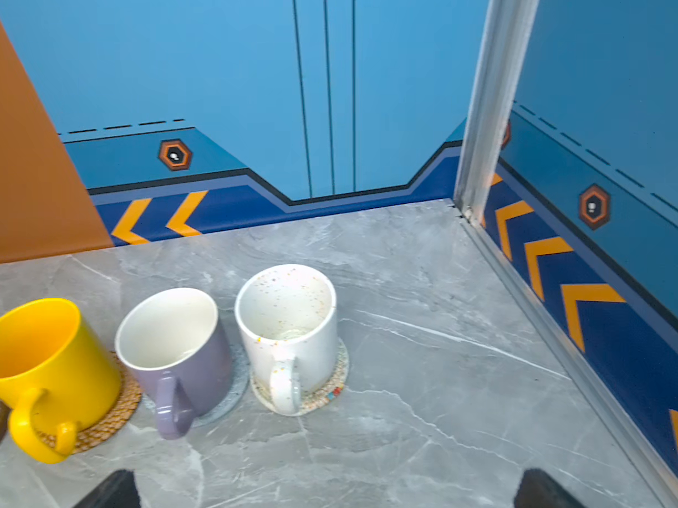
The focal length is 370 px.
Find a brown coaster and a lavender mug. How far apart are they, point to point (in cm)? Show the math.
Brown coaster: pixel (99, 432), depth ≈ 35.8 cm
Lavender mug: pixel (173, 344), depth ≈ 38.9 cm
Difference across the image ≈ 9.3 cm
Depth difference = 38.9 - 35.8 = 3.1 cm
Total distance = sqrt(difference across the image^2 + depth difference^2) = sqrt(9.3^2 + 3.1^2) = 9.8 cm
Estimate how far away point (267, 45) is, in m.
0.469
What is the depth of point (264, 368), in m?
0.324
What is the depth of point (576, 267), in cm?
44.8
